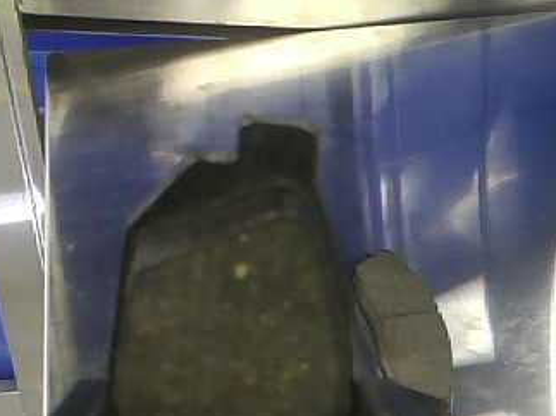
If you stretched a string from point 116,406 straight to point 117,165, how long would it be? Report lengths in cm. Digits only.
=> 42.4
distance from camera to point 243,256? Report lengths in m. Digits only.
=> 0.108
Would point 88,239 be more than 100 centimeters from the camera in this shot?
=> No
